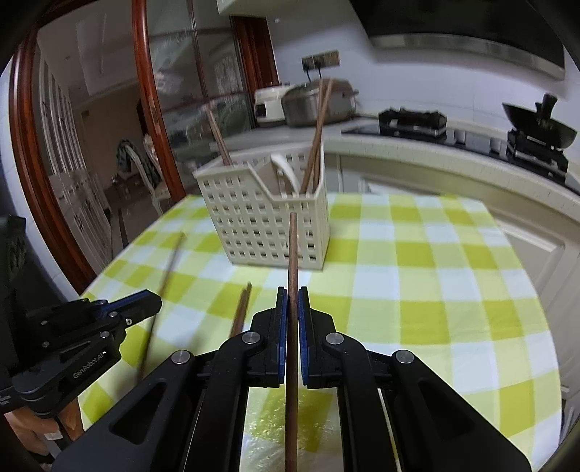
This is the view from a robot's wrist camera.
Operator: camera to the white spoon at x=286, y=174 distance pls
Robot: 281 mm
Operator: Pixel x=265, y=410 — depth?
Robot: 154 mm
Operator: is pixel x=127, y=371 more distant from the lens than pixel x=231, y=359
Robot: Yes
